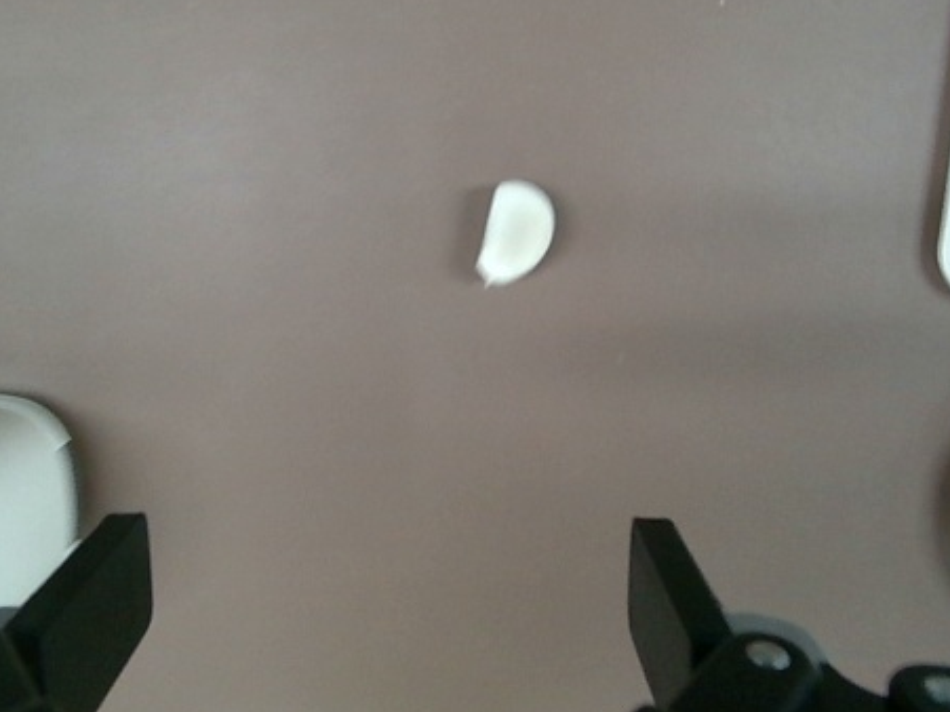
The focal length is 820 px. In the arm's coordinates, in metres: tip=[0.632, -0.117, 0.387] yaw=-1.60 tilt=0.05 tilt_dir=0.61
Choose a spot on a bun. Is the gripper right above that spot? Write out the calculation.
Bun: pixel (515, 230)
Where the gripper would land: (442, 321)
Offset right in the picture ≈ 0.049 m
Offset up in the picture ≈ 0.059 m
Picture right, in the arm's axes = (cos(yaw), sin(yaw)) = (cos(-1.60), sin(-1.60)) = (-0.029, -1.000)
Picture up, in the arm's axes = (-sin(yaw), cos(yaw)) = (1.000, -0.029)
Move = offset right * picture right + offset up * picture up = 0.049 * (-0.029, -1.000) + 0.059 * (1.000, -0.029) = (0.058, -0.051) m
New position = tip + move = (0.632, -0.117) + (0.058, -0.051) = (0.690, -0.168) m
Distance to move = sqrt(0.058^2 + (-0.051)^2) = 0.077 m
Lined up (within 0.02 m)? 0.077 >= 0.02, so no
